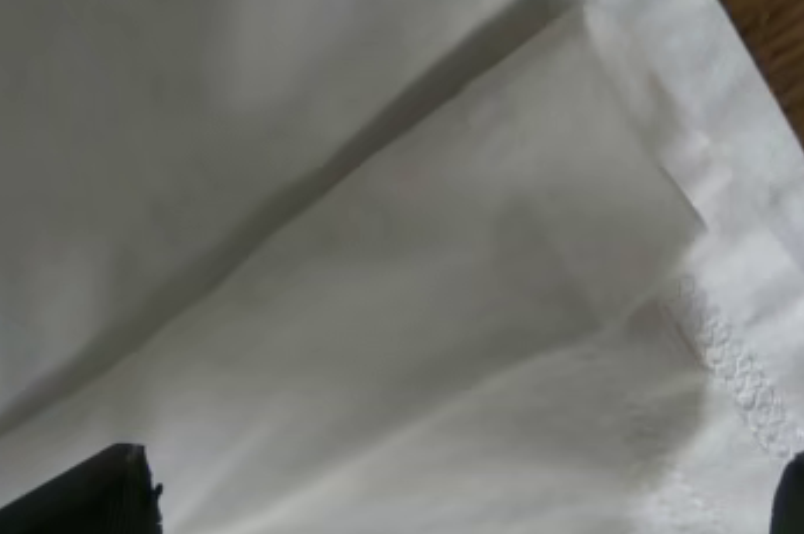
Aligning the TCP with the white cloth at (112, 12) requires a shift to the left.
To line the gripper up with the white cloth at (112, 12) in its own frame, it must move 1.8 inches up.
